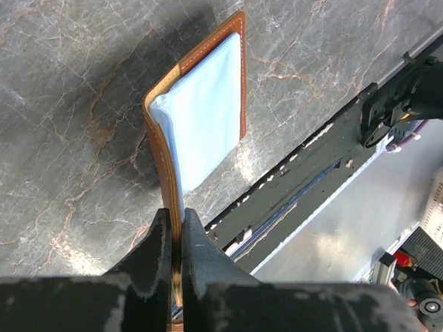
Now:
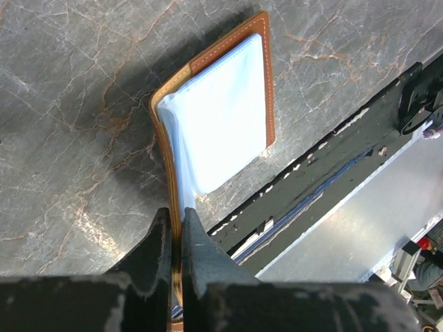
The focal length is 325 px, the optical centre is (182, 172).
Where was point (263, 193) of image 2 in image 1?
[240, 203]
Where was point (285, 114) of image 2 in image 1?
[256, 128]
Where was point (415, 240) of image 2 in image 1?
[391, 252]
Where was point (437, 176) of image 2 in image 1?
[404, 188]
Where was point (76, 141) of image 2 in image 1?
[66, 150]
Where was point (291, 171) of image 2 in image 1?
[266, 181]
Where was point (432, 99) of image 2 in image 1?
[389, 115]
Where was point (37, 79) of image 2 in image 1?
[33, 94]
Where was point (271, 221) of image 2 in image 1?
[250, 230]
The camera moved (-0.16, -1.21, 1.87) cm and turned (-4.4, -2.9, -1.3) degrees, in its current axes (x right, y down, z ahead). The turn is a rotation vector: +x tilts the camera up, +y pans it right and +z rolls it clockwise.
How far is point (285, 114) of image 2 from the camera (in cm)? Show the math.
Match in image 1: (256, 128)
Lens distortion: small
With the camera's turn undone = (256, 128) rotated by (4.4, 2.9, 1.3) degrees = (276, 103)
Shift in y = 103 - 114 = -11 px
Pixels from centre = 103 - 172 = -69 px
Depth = (focal length · move down - pixels from centre · move ahead) / shift = (325 · (-1.21) - (-69) · 1.87) / (-11) = (-393.25 - (-129.03)) / (-11) = -264.22 / (-11) = 24.0 cm
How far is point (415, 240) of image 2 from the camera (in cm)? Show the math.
Match in image 1: (391, 252)
Lens distortion: small
With the camera's turn undone = (391, 252) rotated by (4.4, 2.9, 1.3) degrees = (410, 233)
Shift in y = 233 - 240 = -7 px, too small to triangulate
Depth by eye ≈ 73.4 cm
